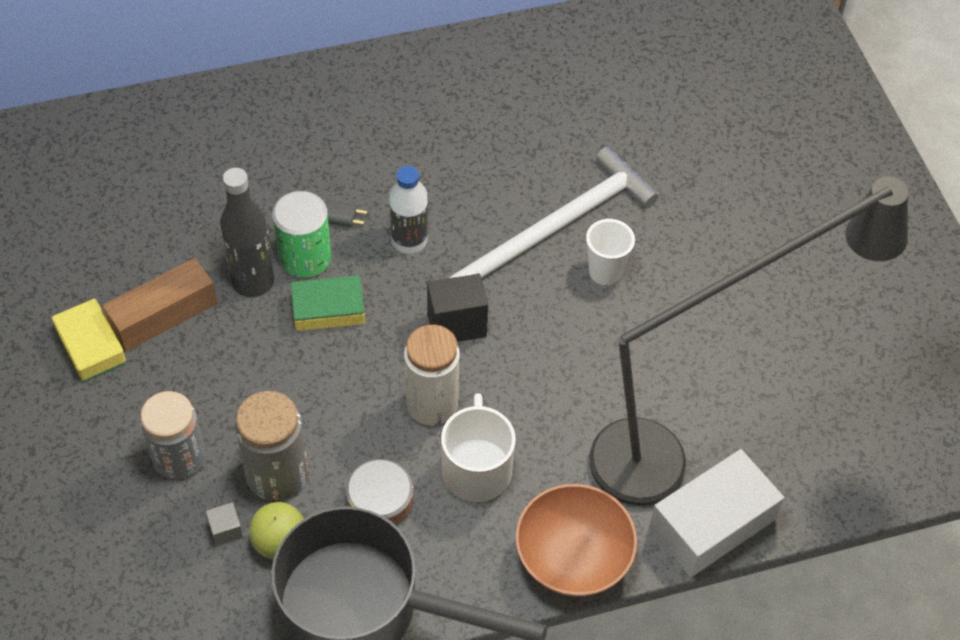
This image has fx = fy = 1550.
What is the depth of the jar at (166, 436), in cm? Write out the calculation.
Real size ≈ 6.6 cm
Endpoints: (146, 442), (198, 427)
Size in pixels = √((198 - 146)² + (442 - 427)²) = 54 px
Depth = focal length · real size / size in pixels = 1550 · 6.6 / 54 = 189.4 cm
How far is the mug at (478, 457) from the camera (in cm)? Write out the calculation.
Real size ≈ 13.7 cm
Endpoints: (478, 394), (478, 501)
Size in pixels = 501 - 394 = 107 px
Depth = focal length · real size / size in pixels = 1550 · 13.7 / 107 = 198.5 cm
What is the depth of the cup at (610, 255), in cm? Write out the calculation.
Real size ≈ 9.0 cm
Endpoints: (610, 220), (610, 284)
Size in pixels = 284 - 220 = 64 px
Depth = focal length · real size / size in pixels = 1550 · 9.0 / 64 = 218.0 cm
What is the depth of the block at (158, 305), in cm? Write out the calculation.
Real size ≈ 14.6 cm
Endpoints: (112, 329), (209, 279)
Size in pixels = √((209 - 112)² + (329 - 279)²) = 109 px
Depth = focal length · real size / size in pixels = 1550 · 14.6 / 109 = 207.6 cm
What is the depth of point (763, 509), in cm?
193.0
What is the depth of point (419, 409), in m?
2.023
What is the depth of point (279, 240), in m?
2.127
